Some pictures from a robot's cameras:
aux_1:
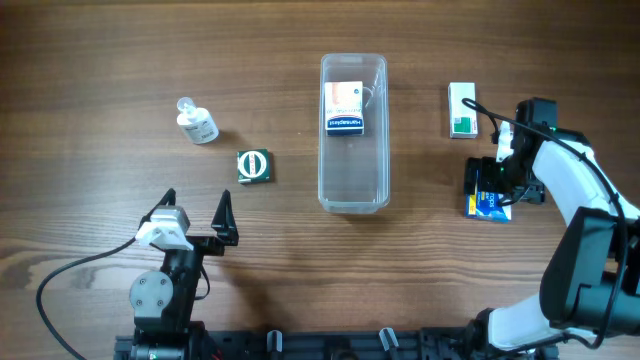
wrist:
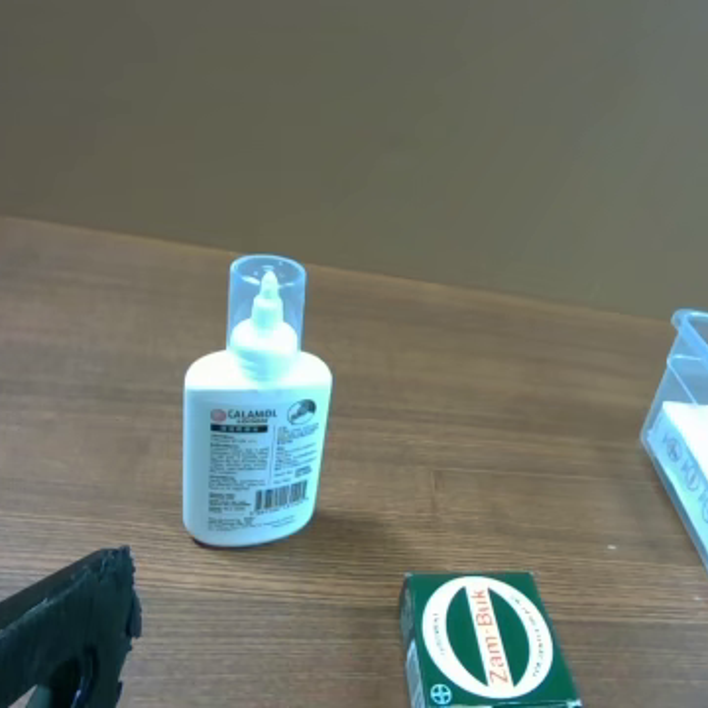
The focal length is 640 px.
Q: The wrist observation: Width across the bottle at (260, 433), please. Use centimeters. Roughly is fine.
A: 6 cm
